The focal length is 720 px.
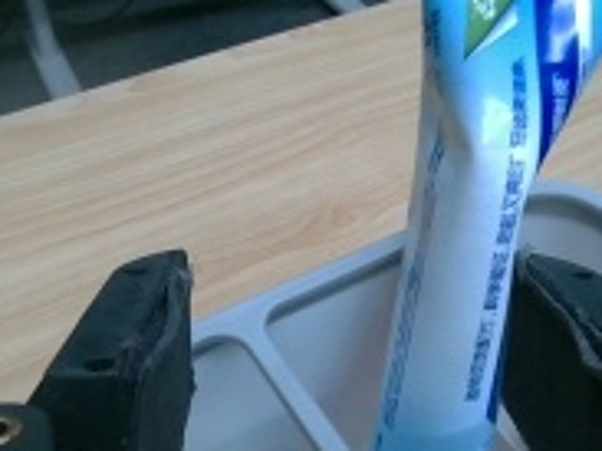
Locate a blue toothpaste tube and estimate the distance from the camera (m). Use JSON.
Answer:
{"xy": [485, 232], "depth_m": 0.159}

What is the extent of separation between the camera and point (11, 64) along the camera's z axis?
1653 mm

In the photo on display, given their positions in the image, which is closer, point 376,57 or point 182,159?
point 182,159

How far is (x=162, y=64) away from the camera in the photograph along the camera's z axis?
65.42 inches

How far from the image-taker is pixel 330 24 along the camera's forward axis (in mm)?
512

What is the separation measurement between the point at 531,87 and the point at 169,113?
1.010 feet

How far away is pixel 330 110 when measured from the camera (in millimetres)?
436

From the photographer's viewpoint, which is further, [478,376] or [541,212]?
[541,212]

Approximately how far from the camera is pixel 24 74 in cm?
162.5

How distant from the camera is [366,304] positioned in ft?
0.659

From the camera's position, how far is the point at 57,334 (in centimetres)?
31.3

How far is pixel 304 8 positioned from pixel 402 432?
5.824ft

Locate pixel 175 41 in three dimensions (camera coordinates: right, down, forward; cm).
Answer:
(-30.2, -44.0, 173.3)

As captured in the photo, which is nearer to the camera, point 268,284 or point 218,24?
point 268,284

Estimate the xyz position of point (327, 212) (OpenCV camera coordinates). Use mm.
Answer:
(13, -6, 373)

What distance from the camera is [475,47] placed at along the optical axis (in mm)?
151

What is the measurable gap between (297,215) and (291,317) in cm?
18.5

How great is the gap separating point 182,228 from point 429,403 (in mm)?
212
